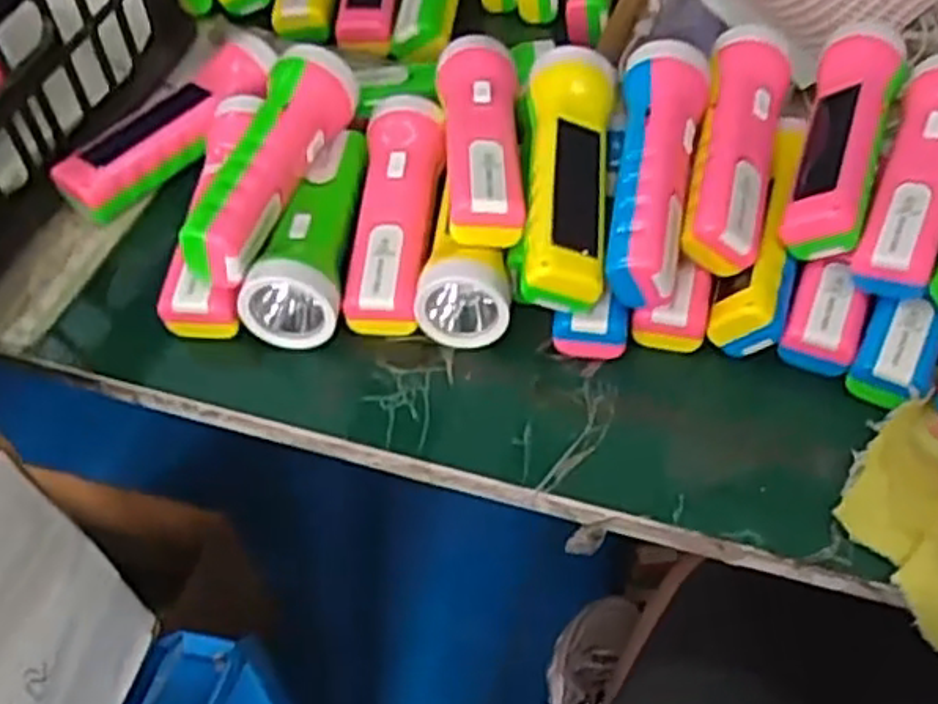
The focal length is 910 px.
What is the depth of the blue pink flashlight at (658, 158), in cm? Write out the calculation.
Edge pixels: (669, 40), (646, 309)
Real size ≈ 15.7 cm
Size in the image = sqrt((669 - 646)^2 + (309 - 40)^2) = 270 px
Distance = focal length * real size / size in the image = 910 * 15.7 / 270 = 52.9 cm
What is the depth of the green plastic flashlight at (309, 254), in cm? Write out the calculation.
Edge pixels: (345, 132), (307, 351)
Real size ≈ 13.6 cm
Size in the image = sqrt((345 - 307)^2 + (351 - 132)^2) = 222 px
Distance = focal length * real size / size in the image = 910 * 13.6 / 222 = 55.7 cm
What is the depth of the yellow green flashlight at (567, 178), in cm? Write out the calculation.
Edge pixels: (572, 45), (560, 310)
Real size ≈ 15.3 cm
Size in the image = sqrt((572 - 560)^2 + (310 - 45)^2) = 265 px
Distance = focal length * real size / size in the image = 910 * 15.3 / 265 = 52.5 cm
